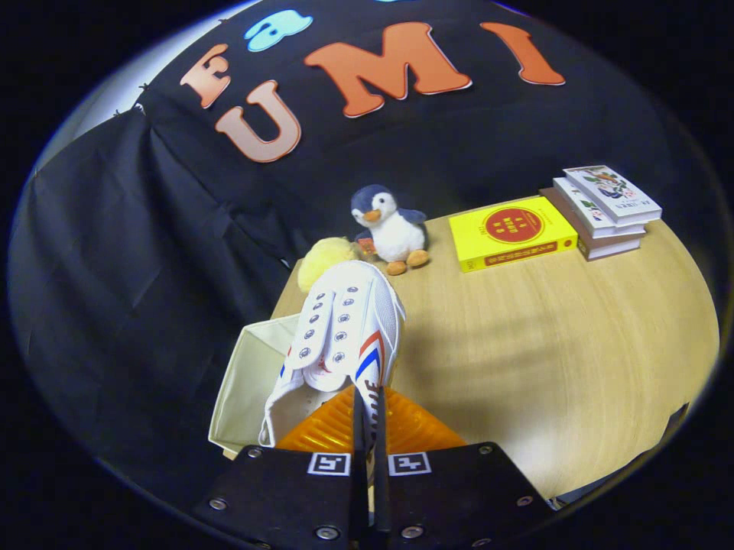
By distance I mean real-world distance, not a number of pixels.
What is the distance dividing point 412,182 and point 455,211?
16.9cm

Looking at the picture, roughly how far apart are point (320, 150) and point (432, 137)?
33.0 centimetres

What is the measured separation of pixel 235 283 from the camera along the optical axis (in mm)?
932

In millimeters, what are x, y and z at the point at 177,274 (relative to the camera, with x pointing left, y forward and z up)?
(697, 734, 11)

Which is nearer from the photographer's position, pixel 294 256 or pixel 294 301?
pixel 294 301

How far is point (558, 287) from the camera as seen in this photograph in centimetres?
35.7

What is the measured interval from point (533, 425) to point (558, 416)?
0.040 metres

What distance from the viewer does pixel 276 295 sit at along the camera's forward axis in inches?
42.30

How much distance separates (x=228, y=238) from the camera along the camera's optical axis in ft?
2.942

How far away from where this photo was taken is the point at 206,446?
0.595m

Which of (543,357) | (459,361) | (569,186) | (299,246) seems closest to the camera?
(543,357)

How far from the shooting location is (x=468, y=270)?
484 mm

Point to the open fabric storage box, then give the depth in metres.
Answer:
[246,381], 0.365 metres

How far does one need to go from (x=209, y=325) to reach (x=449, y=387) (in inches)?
34.85

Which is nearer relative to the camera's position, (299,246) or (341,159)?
(341,159)

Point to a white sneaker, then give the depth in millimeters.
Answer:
[341,337], 162 millimeters

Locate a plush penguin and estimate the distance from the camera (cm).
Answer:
(387,228), 54.0 cm

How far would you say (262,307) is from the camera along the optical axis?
1.021 m

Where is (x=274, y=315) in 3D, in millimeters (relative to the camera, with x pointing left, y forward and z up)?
(274, 700, -134)

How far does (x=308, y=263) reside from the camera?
0.582 metres
